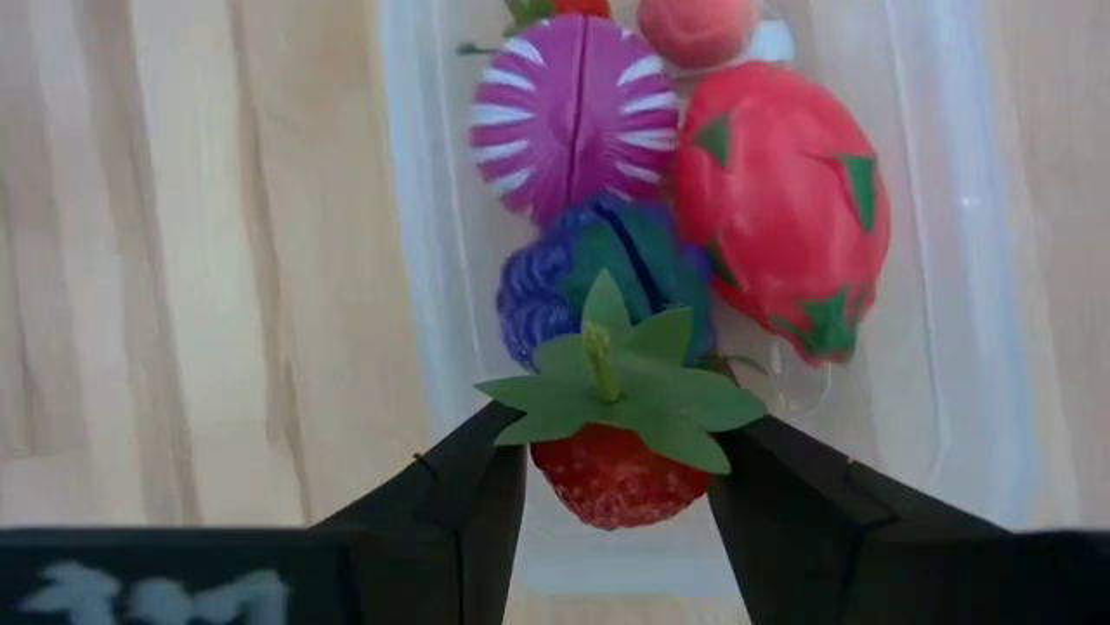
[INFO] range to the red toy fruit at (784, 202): 12 centimetres
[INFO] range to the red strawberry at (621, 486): 8 centimetres
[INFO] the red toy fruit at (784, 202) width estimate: 5 centimetres
